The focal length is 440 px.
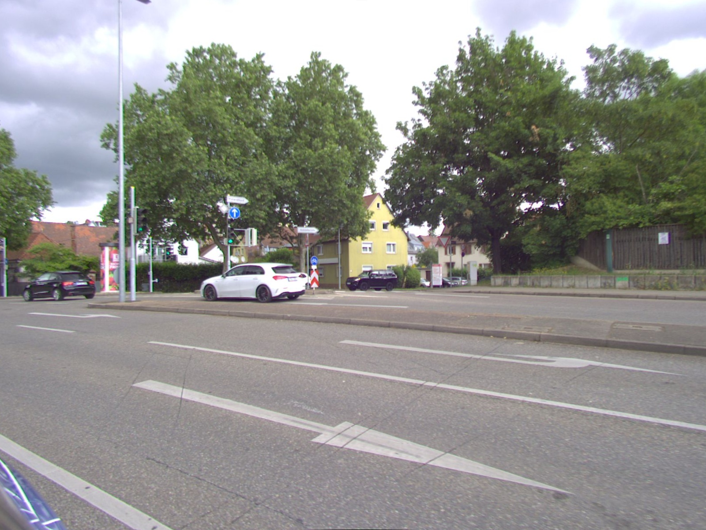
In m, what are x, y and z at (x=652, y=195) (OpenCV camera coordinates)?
(13.32, -3.00, 19.23)

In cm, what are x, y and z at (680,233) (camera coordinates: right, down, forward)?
(1245, -116, 1641)

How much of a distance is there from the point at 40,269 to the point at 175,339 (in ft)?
119

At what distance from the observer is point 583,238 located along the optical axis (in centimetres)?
1842

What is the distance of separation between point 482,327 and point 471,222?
16270mm

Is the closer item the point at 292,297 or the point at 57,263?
the point at 292,297

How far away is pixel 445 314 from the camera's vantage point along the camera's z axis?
11.7m

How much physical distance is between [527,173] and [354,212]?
79.8 feet

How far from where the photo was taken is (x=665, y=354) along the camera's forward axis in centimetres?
634

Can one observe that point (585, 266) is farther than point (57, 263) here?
No

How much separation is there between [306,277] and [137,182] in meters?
26.8

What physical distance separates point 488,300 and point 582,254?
7410mm

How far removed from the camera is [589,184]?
60.5ft

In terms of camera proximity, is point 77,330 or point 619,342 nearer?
point 619,342

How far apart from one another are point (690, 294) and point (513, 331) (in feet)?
32.8

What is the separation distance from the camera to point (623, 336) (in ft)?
23.2

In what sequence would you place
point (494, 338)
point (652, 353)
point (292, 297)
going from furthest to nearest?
point (292, 297) > point (494, 338) > point (652, 353)

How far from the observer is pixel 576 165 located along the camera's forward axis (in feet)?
62.0

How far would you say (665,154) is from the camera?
58.0 ft

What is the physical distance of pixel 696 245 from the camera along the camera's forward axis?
52.7 feet

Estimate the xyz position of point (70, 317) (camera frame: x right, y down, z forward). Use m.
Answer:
(-9.00, 1.64, 14.30)

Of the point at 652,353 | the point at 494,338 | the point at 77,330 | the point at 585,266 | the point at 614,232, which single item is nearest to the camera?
the point at 652,353

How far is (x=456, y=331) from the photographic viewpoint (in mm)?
8270
